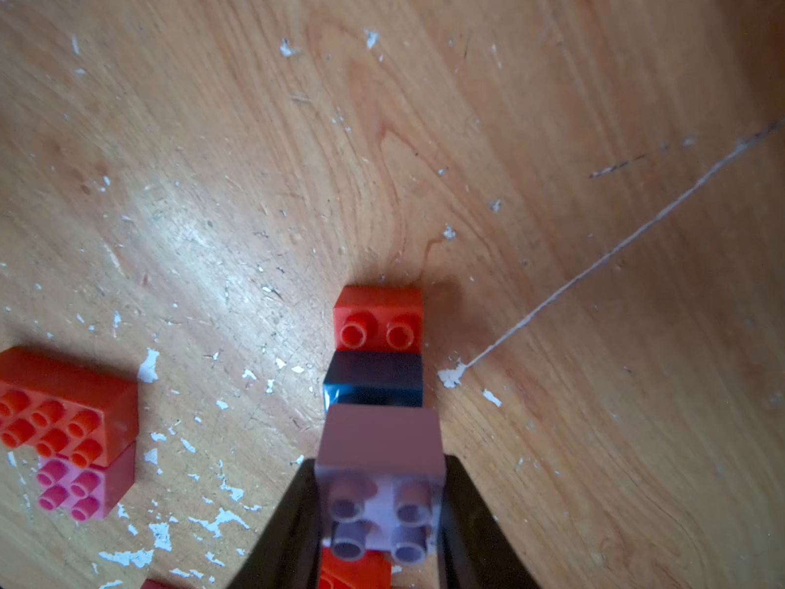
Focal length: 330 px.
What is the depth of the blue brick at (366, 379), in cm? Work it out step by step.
True size ≈ 3.2 cm
Endpoints: (323, 381), (422, 377)
Apparent size = sqrt((422 - 323)^2 + (381 - 377)^2) = 99 px
Depth = focal length * true size / apparent size = 330 * 3.2 / 99 = 10.7 cm
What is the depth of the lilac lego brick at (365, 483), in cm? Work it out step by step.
True size ≈ 3.1 cm
Endpoints: (317, 481), (442, 487)
Apparent size = sqrt((442 - 317)^2 + (487 - 481)^2) = 125 px
Depth = focal length * true size / apparent size = 330 * 3.1 / 125 = 8.2 cm
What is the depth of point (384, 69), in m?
0.109
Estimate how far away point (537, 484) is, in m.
0.159
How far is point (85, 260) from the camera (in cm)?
14.3
